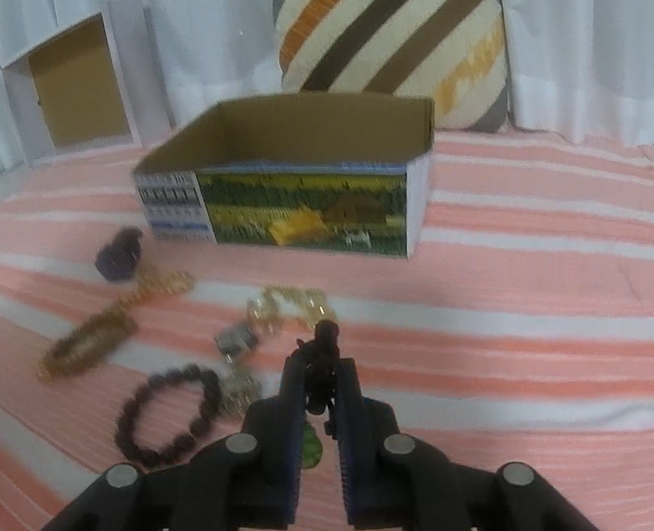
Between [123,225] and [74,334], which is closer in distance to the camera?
[74,334]

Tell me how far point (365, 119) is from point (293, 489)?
43.8cm

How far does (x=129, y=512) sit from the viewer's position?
50 millimetres

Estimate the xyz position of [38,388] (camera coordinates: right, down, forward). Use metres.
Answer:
(-0.228, 0.098, 0.233)

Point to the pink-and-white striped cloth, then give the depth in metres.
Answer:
(545,365), 0.218 metres

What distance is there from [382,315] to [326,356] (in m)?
0.15

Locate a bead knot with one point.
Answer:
(325,337)

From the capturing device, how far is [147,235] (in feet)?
1.31

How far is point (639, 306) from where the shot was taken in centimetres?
24.0

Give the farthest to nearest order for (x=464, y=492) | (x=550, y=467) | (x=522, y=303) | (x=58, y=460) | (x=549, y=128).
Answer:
(x=549, y=128) > (x=522, y=303) > (x=58, y=460) > (x=550, y=467) > (x=464, y=492)

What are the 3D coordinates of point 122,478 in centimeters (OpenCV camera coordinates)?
(-3.8, 4.0, 5.7)

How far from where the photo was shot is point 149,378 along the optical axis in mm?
231

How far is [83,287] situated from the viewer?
33.5cm

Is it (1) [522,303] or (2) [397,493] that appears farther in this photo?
(1) [522,303]

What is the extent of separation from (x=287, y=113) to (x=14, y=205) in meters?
0.58

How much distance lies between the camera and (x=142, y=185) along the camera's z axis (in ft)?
1.14

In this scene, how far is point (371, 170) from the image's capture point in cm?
27.6

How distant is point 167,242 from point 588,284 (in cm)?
40.3

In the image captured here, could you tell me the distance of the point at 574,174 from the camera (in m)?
0.43

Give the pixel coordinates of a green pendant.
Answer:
[312,450]
